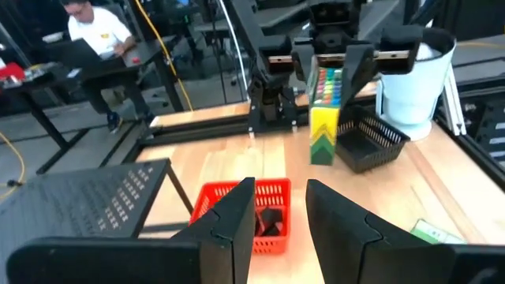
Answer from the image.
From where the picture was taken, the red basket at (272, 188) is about 0.422 meters away.
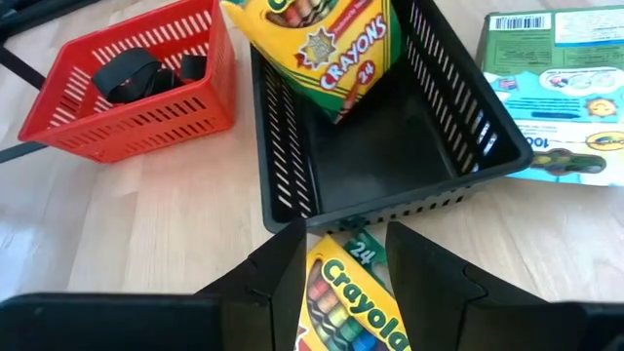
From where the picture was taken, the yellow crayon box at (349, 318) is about 0.145 meters away.
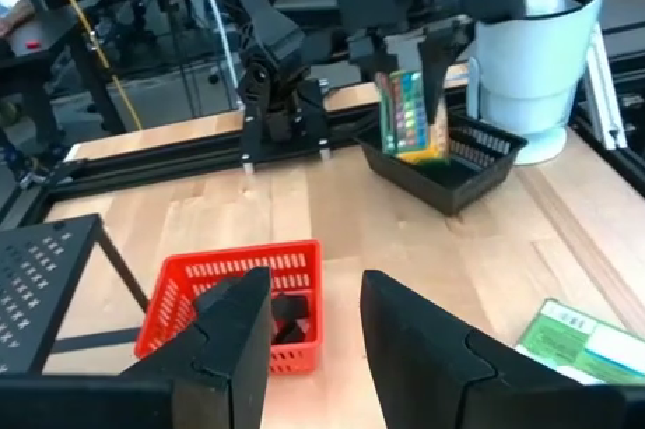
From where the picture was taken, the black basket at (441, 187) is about 0.446 meters away.
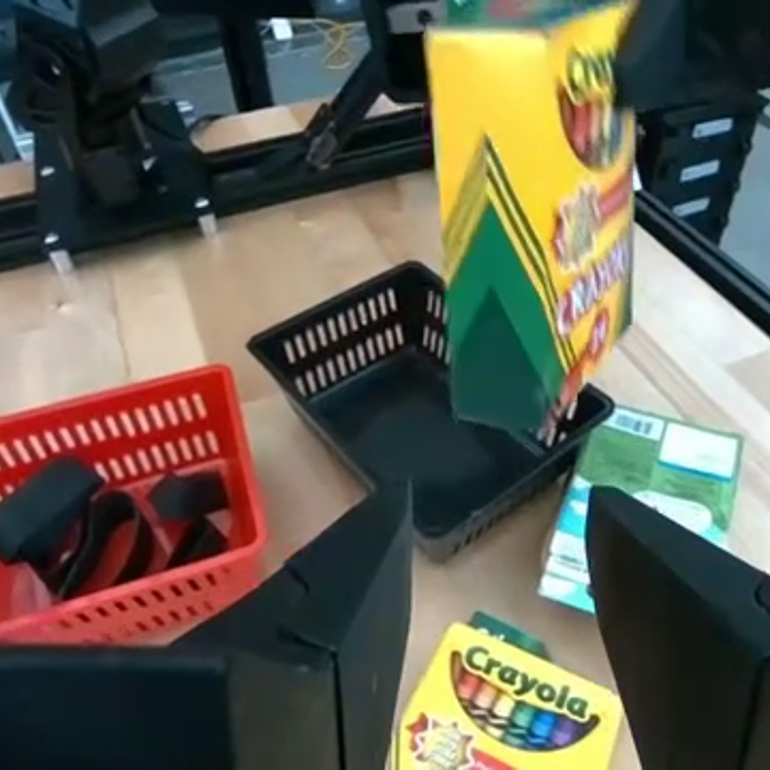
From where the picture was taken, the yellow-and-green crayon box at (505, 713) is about 0.245 meters away.
